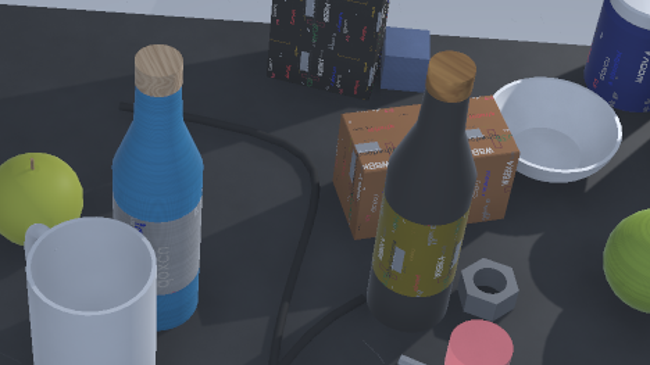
What's the camera's distance to the block at (404,58), in millimetres?
Answer: around 1258mm
Tell me the distance from the viewpoint to the point at (450,197). In millimetres, please.
Answer: around 1006mm
How far off is the bottle at (163,182) from whoever took this picture, in millimetres?
Answer: around 982mm
